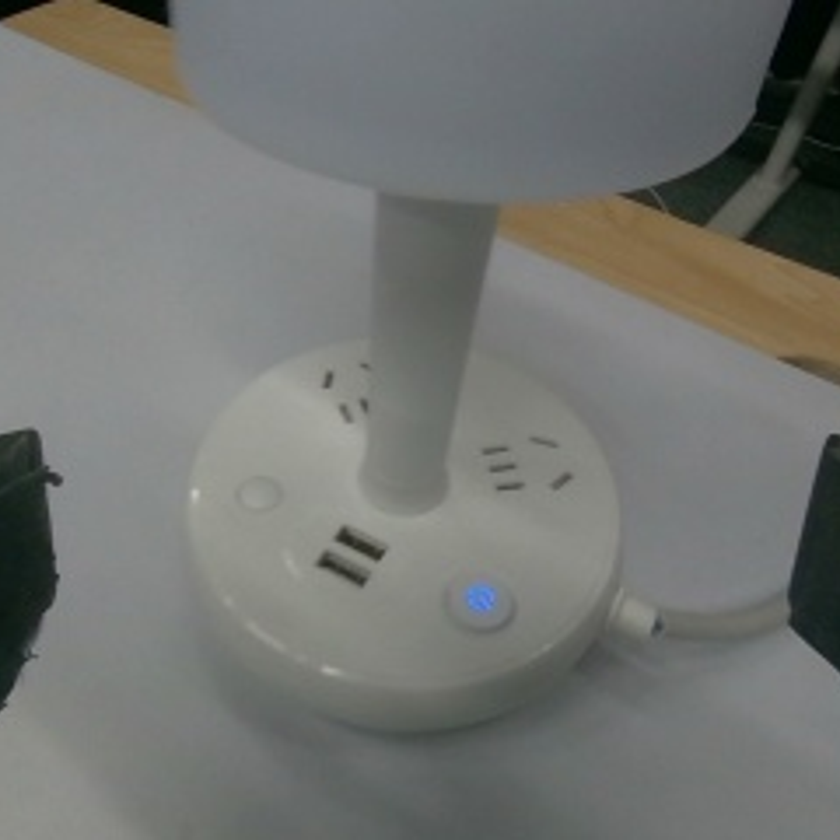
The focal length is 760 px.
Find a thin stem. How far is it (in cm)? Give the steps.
Position in the image: (425, 351)
Edges: (368, 353), (466, 358)
Apparent span = sqrt((466 - 368)^2 + (358 - 353)^2) = 98 px
True span: about 2.1 cm
Depth = focal length * true span / apparent span = 760 * 2.1 / 98 = 16.3 cm
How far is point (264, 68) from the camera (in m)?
0.094
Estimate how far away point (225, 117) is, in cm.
10.4
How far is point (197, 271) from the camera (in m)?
0.311
